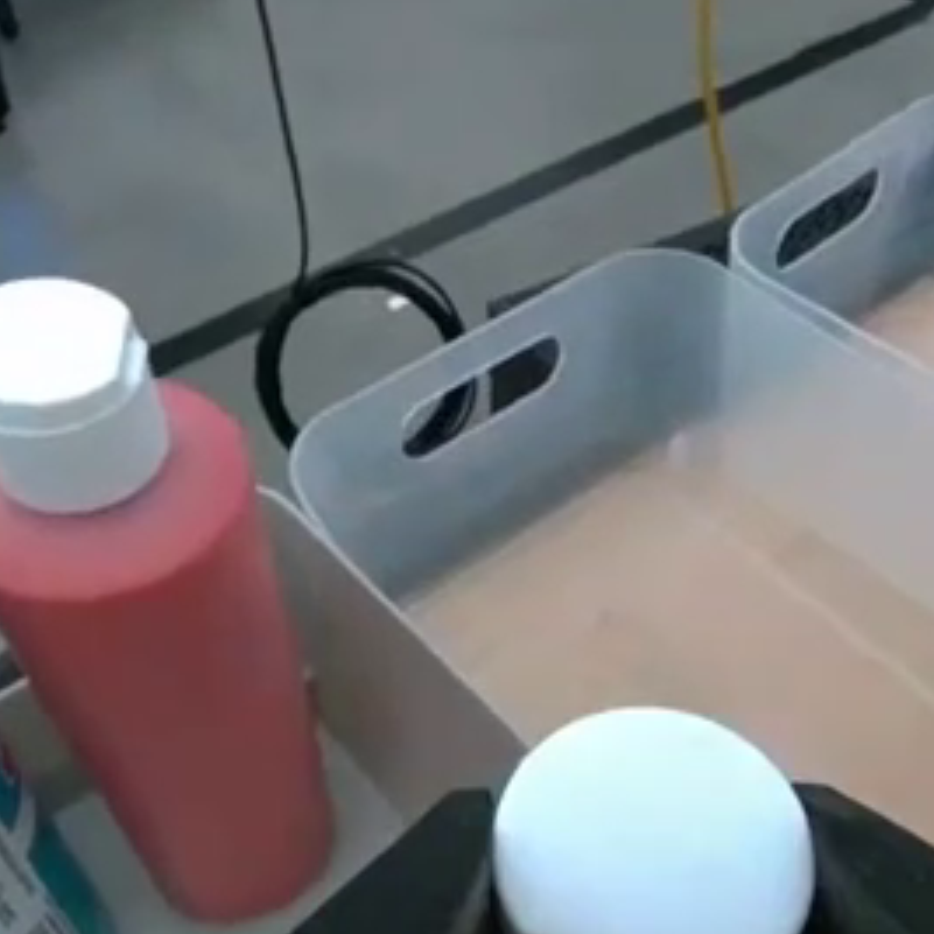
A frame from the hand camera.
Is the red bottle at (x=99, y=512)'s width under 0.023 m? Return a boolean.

False

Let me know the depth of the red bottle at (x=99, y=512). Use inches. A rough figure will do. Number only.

7

